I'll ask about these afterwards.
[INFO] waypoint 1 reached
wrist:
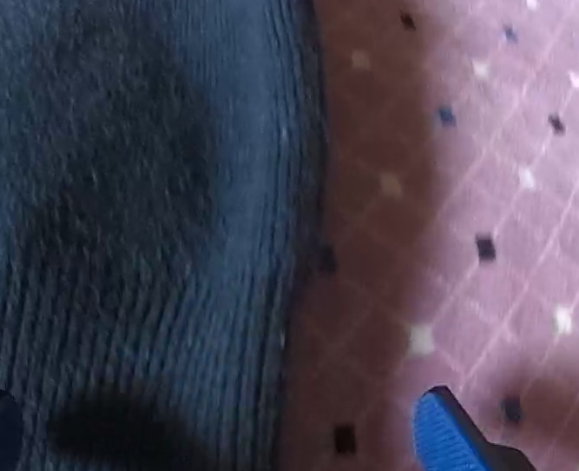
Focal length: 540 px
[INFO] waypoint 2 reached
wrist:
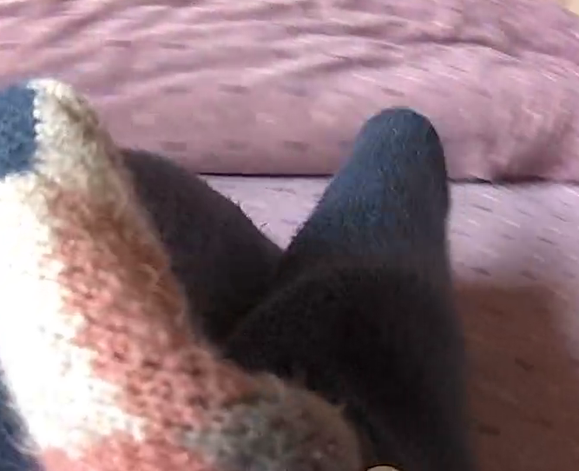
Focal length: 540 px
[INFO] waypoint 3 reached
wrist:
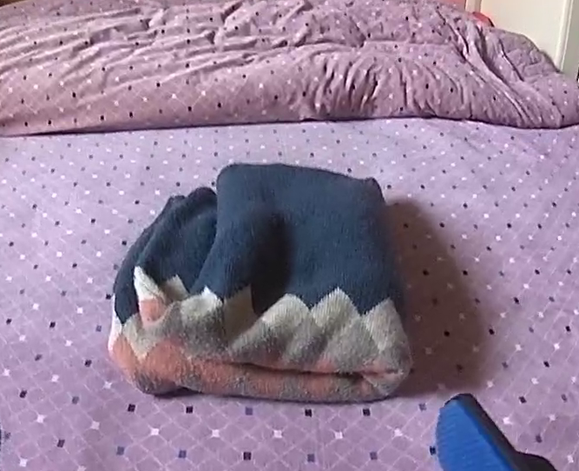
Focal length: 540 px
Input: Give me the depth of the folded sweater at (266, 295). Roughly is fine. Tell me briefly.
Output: About 47 cm.
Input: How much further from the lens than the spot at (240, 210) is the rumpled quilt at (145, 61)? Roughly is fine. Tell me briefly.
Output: I'd say 40 cm.
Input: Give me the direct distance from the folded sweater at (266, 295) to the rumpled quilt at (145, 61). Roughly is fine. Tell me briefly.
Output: Roughly 66 cm.
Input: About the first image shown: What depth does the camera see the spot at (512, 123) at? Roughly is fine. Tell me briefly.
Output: The camera is 19 cm from the spot at (512, 123).
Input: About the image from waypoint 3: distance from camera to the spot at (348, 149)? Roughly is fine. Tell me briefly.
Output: Roughly 90 cm from the viewpoint.
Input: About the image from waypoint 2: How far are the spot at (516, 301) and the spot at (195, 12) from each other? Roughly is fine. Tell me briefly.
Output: Around 40 cm.
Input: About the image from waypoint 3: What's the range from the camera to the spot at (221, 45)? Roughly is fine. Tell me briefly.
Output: Somewhere near 102 cm.
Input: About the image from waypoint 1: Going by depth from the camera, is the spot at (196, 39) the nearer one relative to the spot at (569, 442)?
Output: no
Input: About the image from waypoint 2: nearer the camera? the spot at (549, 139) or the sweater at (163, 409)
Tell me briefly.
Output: That's the sweater at (163, 409).
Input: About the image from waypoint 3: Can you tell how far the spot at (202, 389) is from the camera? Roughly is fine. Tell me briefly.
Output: Roughly 45 cm.
